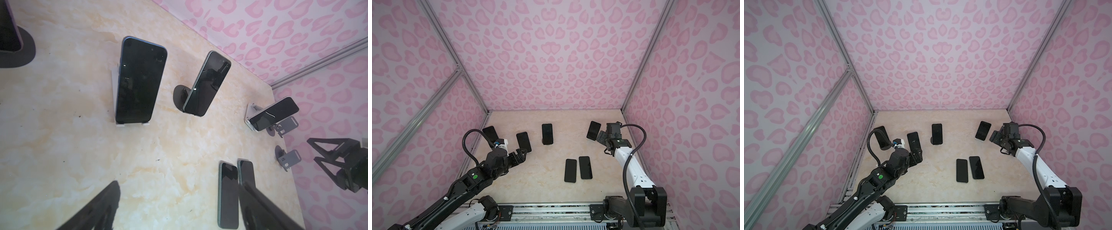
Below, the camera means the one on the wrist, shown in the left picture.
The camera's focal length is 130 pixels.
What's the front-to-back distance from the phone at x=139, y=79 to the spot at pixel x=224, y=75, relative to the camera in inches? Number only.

4

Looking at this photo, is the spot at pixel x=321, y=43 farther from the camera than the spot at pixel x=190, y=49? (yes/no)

Yes

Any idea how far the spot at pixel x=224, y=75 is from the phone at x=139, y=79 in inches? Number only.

8

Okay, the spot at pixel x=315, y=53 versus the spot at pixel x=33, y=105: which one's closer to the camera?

spot at pixel x=33, y=105

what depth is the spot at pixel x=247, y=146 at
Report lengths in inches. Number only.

19

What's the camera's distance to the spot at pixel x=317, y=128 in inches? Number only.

24

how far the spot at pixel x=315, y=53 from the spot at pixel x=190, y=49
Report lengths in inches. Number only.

24

